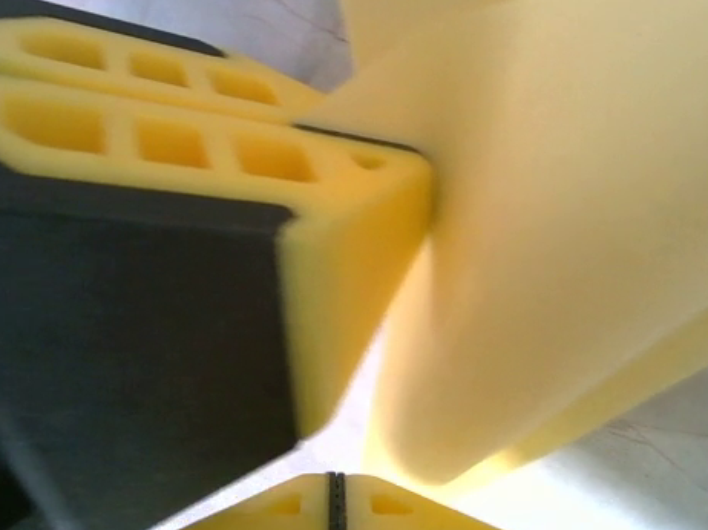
> Find the depth of the surface at (501, 91). Report lengths in metres. Reply in plain English.
The surface at (501, 91) has a depth from the camera of 0.081m.
> Find the distance between the surface at (428, 22) and the camera. Report lengths in metres. Reply in plain English.
In this image, the depth of the surface at (428, 22) is roughly 0.086m.
> Tell me the distance from the camera to the surface at (52, 432). Report lengths in metres. Reply in plain English.
The surface at (52, 432) appears at a camera distance of 0.062m.
